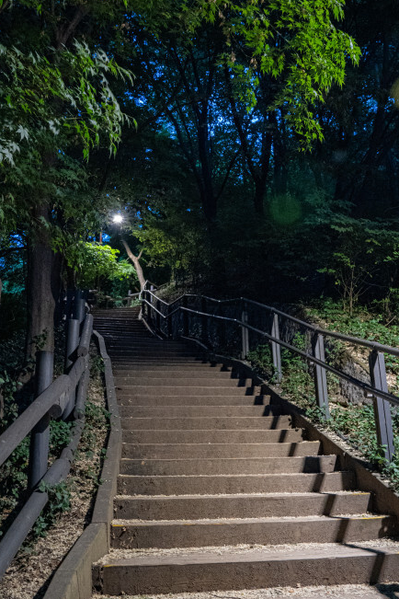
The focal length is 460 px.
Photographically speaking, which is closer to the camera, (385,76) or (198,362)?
(198,362)

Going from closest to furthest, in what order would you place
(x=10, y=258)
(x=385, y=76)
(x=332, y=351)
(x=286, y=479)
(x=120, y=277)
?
(x=286, y=479), (x=332, y=351), (x=385, y=76), (x=10, y=258), (x=120, y=277)

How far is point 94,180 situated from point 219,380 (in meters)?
4.96

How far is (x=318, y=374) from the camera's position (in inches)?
209

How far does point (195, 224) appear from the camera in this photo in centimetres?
1345

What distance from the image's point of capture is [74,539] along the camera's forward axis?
9.55 feet

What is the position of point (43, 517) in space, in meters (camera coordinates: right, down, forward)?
(-1.04, 1.46, 3.10)

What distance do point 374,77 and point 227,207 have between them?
5698 millimetres

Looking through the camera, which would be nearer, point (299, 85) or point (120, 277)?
point (299, 85)

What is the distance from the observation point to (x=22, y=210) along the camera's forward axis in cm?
503

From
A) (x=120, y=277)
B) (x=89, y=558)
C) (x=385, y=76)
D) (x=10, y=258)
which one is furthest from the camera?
(x=120, y=277)

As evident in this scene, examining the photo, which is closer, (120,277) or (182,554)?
(182,554)

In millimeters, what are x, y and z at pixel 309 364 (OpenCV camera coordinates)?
(1850, 1098, 7776)

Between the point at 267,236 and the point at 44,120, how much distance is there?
7630mm

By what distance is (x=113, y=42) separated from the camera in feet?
27.8

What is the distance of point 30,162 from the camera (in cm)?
452

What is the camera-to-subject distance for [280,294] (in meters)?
12.6

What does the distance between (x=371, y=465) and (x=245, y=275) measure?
961 centimetres

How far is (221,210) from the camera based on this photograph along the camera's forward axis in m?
14.6

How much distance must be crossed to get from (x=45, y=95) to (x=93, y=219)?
11.7 feet

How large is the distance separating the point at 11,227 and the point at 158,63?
8565mm

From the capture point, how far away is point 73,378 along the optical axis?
12.1 feet

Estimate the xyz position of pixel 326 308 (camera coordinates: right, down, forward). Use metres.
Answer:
(2.86, 0.21, 10.37)
